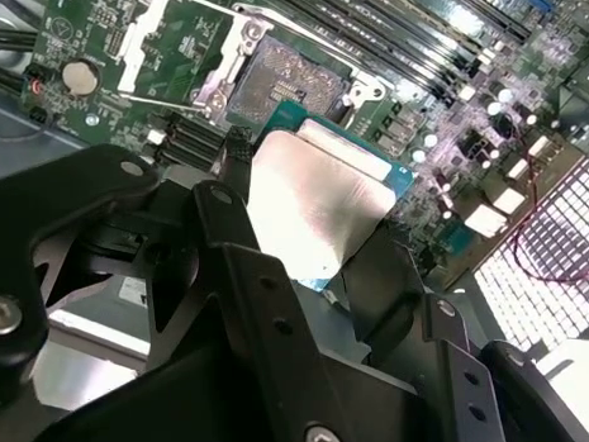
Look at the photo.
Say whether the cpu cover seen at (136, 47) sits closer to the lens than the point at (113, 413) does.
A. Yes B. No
B
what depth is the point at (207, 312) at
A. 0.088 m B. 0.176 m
A
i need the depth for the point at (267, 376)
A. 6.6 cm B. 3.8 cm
A
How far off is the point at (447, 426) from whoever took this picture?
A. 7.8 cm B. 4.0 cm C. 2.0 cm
A
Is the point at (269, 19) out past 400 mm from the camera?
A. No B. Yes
A
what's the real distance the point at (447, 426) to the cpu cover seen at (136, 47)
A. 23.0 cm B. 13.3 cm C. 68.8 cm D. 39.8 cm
A
